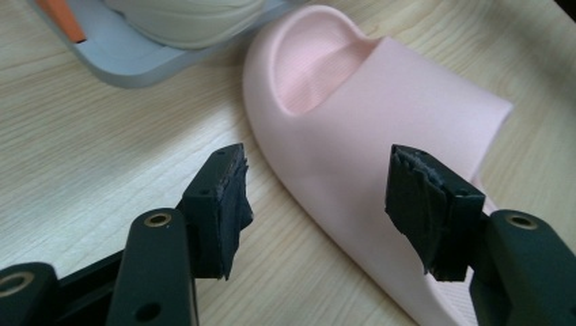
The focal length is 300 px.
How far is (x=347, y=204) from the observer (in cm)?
14.5

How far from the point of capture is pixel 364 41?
0.617 ft

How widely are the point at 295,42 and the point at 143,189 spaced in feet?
0.379

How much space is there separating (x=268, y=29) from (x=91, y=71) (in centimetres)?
9.8

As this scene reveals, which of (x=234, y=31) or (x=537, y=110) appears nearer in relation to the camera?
(x=234, y=31)

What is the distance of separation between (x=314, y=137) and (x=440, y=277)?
3.31 inches

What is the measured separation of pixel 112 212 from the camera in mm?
138

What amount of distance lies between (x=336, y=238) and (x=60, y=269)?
129 mm

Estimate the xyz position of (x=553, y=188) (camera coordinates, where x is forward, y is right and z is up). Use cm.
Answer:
(26.3, 24.0, -2.3)

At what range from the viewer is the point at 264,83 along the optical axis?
0.506 feet

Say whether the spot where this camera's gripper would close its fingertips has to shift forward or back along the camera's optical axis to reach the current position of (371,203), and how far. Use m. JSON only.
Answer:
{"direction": "forward", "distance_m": 0.025}

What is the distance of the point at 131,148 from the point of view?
152 millimetres

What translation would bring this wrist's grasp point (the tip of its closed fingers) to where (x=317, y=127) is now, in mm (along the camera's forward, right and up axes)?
(31, 4, 24)

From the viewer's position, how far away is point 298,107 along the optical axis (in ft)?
0.561

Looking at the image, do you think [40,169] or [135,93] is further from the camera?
[135,93]

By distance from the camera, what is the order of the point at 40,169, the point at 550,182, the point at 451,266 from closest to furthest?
the point at 451,266 < the point at 40,169 < the point at 550,182

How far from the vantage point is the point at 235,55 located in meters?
0.195

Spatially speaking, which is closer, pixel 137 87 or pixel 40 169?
pixel 40 169

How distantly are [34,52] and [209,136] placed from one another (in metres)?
0.099

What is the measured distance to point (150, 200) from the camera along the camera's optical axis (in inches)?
5.75

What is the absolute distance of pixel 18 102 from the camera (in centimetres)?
14.2

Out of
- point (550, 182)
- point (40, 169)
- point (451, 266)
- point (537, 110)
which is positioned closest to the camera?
point (451, 266)

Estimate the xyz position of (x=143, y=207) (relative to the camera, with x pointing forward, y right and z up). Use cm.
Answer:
(14.4, -7.0, -2.2)

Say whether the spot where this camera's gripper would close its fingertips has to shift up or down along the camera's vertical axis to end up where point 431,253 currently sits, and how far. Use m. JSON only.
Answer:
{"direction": "down", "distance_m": 0.018}

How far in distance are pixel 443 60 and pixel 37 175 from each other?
315 mm

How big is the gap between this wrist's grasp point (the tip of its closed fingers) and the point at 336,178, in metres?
0.034

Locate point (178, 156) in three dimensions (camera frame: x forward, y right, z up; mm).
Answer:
(158, -58, 3)
